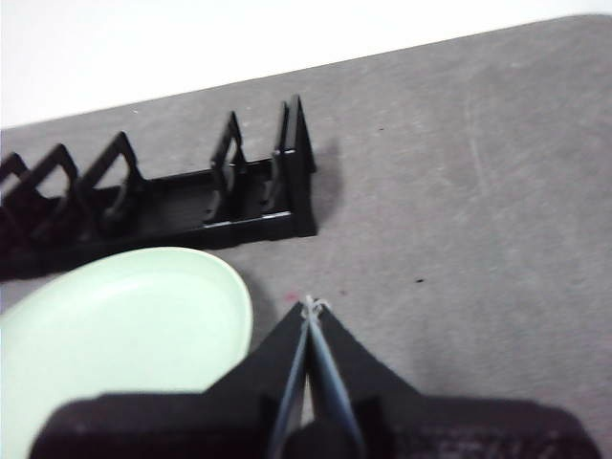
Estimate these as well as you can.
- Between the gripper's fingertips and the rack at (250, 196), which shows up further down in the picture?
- the gripper's fingertips
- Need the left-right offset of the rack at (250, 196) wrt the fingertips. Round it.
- 2 inches left
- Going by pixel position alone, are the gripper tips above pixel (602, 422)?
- yes
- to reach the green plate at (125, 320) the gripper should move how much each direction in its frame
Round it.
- 5 inches left, 4 inches down and 6 inches forward
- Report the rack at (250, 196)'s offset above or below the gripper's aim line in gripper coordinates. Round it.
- 2 inches down
